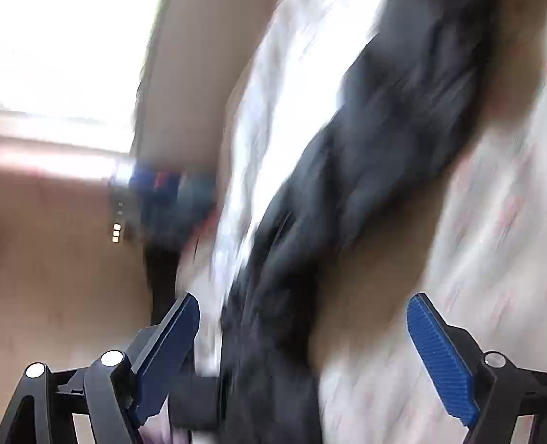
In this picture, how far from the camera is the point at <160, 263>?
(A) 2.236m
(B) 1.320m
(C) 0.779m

B

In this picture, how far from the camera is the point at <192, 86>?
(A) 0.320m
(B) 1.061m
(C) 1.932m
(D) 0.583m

B

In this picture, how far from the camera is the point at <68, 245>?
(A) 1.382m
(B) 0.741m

A

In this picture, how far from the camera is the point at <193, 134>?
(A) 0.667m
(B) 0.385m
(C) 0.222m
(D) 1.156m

D

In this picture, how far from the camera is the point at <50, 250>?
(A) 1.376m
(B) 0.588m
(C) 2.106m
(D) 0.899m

A

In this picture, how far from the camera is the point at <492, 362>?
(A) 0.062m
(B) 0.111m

A

